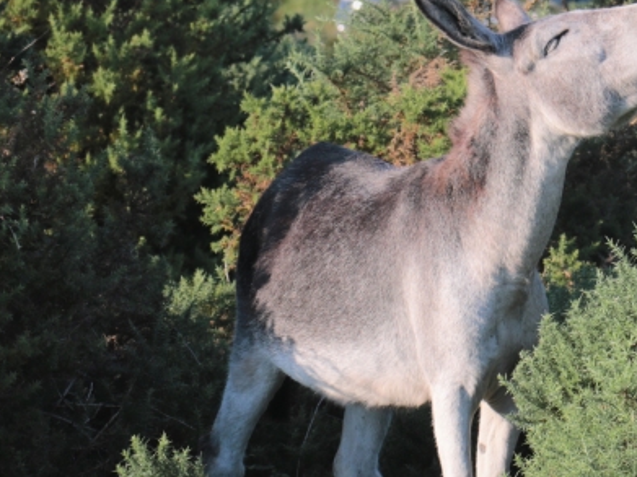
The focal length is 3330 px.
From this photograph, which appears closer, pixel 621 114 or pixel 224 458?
pixel 621 114

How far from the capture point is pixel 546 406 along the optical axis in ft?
47.9

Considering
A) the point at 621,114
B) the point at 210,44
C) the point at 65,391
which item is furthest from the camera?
the point at 210,44

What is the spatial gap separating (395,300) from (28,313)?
6.70ft

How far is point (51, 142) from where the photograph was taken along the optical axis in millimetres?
17355

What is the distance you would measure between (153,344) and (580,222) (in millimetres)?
4439

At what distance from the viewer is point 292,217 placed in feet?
56.4

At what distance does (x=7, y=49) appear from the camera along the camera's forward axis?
75.6 ft

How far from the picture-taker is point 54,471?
16.8 metres

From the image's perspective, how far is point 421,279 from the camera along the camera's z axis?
15.2 m

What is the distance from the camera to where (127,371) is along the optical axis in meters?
17.9

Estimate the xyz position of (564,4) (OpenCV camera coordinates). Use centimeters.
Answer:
(165, -158, 2235)

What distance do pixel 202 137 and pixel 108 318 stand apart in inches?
279

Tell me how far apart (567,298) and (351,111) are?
168 inches

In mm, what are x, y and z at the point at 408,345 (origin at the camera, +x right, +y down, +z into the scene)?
(416, 499, 15449)

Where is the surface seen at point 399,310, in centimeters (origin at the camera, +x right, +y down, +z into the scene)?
(38, 33, 1552)

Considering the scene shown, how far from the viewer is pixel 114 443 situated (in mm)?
17436

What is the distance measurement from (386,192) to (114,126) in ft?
25.5

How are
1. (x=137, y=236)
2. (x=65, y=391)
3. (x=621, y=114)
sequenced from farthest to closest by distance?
(x=137, y=236) → (x=65, y=391) → (x=621, y=114)

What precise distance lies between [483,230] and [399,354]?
1.01 meters

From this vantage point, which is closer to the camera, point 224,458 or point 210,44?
point 224,458

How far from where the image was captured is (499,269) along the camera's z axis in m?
14.7
